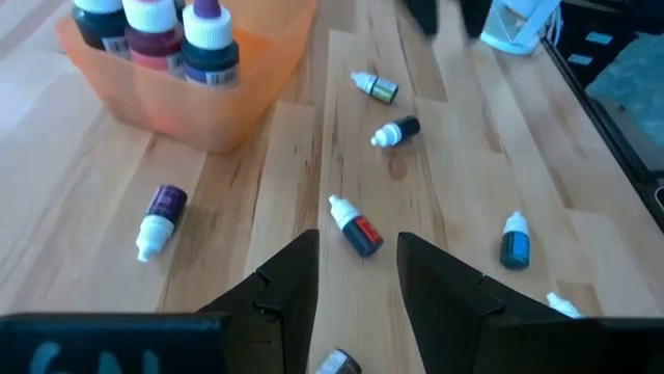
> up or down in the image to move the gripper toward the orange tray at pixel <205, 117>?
up
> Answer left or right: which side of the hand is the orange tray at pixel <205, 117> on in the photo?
left
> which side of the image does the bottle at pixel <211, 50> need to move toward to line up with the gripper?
right
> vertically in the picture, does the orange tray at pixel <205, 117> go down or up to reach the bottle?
up
